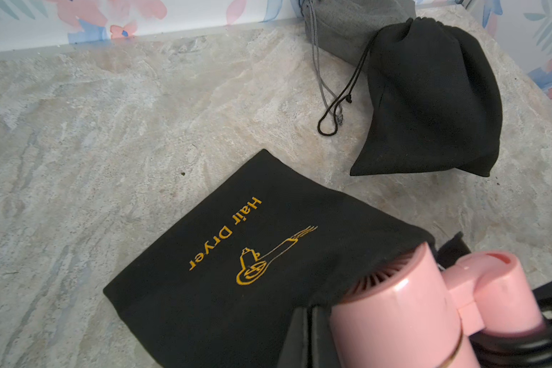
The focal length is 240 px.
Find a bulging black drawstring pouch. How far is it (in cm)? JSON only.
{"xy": [437, 120], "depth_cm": 27.4}
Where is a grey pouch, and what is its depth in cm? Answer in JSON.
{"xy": [348, 5], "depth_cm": 36.7}
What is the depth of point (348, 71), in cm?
41.7
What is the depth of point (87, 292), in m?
0.226
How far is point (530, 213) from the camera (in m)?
0.362
